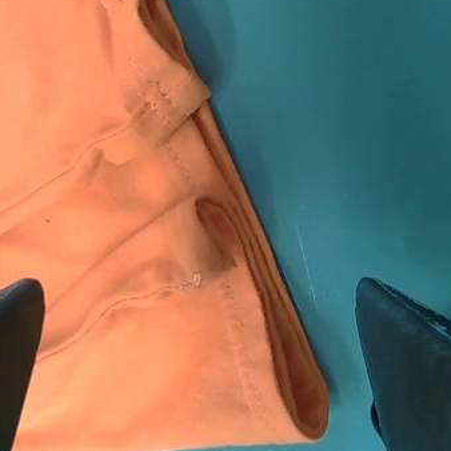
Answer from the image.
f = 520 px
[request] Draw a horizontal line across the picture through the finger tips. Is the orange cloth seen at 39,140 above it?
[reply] Yes.
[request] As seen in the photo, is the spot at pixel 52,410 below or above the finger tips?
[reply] The spot at pixel 52,410 appears below the finger tips in the photo.
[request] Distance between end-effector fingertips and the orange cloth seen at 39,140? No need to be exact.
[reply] 10 cm away.
